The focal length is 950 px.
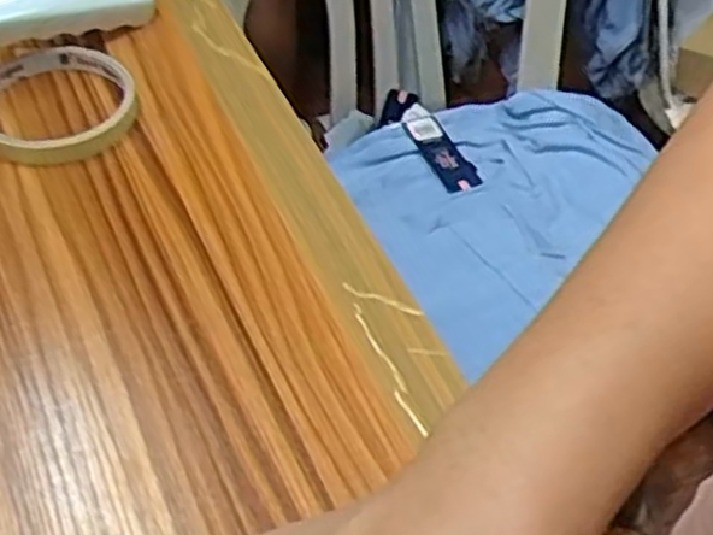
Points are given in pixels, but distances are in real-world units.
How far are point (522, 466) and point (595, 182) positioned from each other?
896 mm

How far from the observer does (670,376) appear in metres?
0.229

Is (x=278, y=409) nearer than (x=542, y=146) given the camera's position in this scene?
Yes

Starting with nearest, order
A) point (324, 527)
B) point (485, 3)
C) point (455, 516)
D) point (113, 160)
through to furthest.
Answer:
point (455, 516)
point (324, 527)
point (113, 160)
point (485, 3)

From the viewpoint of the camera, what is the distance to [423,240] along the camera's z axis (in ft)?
3.330

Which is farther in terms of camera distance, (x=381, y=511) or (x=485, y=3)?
(x=485, y=3)

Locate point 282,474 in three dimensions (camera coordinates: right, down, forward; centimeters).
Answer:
(-2.9, 8.0, 37.0)

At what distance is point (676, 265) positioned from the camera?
0.243 m

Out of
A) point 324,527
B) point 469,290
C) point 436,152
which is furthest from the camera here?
point 436,152

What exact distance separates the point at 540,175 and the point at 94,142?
69.9cm

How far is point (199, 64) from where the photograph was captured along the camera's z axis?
1.793 feet

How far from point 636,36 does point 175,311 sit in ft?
3.343

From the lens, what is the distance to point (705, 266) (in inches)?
9.47

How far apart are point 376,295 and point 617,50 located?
974 millimetres

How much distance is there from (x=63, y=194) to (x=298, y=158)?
0.120 m

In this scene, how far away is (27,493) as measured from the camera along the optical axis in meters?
0.364

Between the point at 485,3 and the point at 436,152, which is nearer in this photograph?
the point at 436,152

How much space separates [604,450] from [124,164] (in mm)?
338

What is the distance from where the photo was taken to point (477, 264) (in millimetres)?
993

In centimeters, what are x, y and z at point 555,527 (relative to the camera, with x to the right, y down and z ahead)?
(4.4, 5.7, 21.1)

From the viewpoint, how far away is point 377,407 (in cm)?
39.1

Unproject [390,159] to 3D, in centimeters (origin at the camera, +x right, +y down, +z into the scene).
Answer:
(3.9, -12.3, 109.0)

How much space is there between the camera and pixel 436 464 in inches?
8.86
